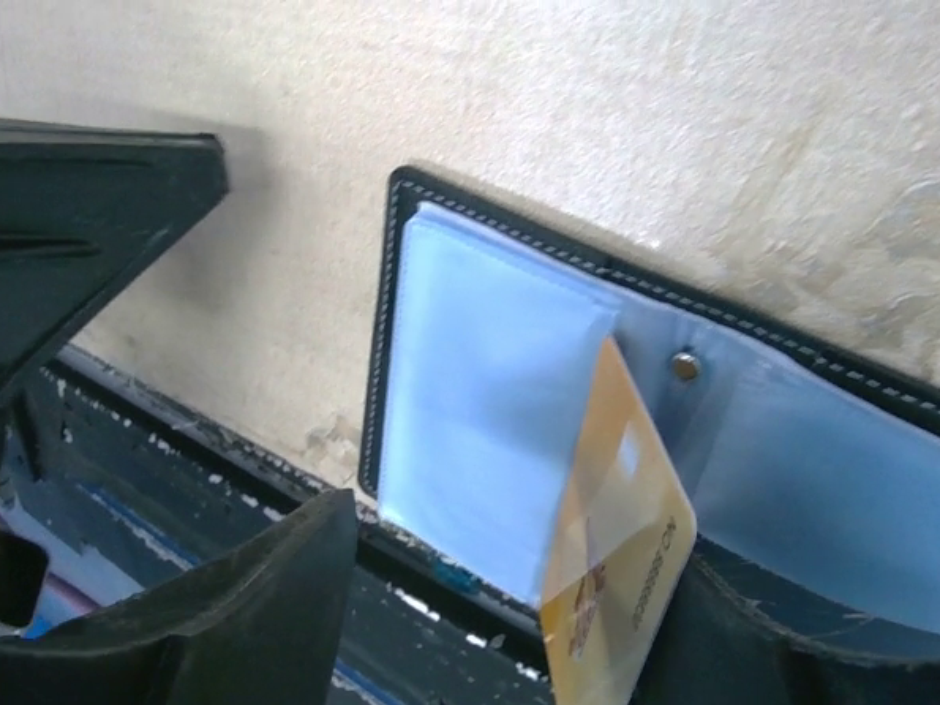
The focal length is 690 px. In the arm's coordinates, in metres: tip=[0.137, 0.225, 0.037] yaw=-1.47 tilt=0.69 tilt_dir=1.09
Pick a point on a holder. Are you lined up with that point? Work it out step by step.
Holder: at (470, 411)
Spot straight below the gripper: (551, 448)
Offset right in the picture ≈ -0.025 m
Offset up in the picture ≈ 0.005 m
Picture right, in the arm's axes = (cos(yaw), sin(yaw)) = (cos(-1.47), sin(-1.47)) = (0.101, -0.995)
Picture up, in the arm's axes = (-sin(yaw), cos(yaw)) = (0.995, 0.101)
Move = offset right * picture right + offset up * picture up = -0.025 * (0.101, -0.995) + 0.005 * (0.995, 0.101) = (0.002, 0.025) m
Target = tip + move = (0.137, 0.225) + (0.002, 0.025) = (0.139, 0.250) m
Distance to move = sqrt(0.002^2 + 0.025^2) = 0.025 m
Lined up (within 0.02 m)? 0.025 >= 0.02, so no
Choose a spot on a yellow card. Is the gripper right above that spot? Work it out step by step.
Yellow card: at (618, 524)
Spot straight below the gripper: (551, 448)
Offset right in the picture ≈ 0.032 m
Offset up in the picture ≈ 0.012 m (measured parallel to the ground, though from here the point appears below the landing spot)
Picture right, in the arm's axes = (cos(yaw), sin(yaw)) = (cos(-1.47), sin(-1.47)) = (0.101, -0.995)
Picture up, in the arm's axes = (-sin(yaw), cos(yaw)) = (0.995, 0.101)
Move = offset right * picture right + offset up * picture up = 0.032 * (0.101, -0.995) + 0.012 * (0.995, 0.101) = (0.015, -0.031) m
Target = tip + move = (0.137, 0.225) + (0.015, -0.031) = (0.152, 0.194) m
Distance to move = sqrt(0.015^2 + (-0.031)^2) = 0.034 m
Lined up (within 0.02 m)? 0.034 >= 0.02, so no
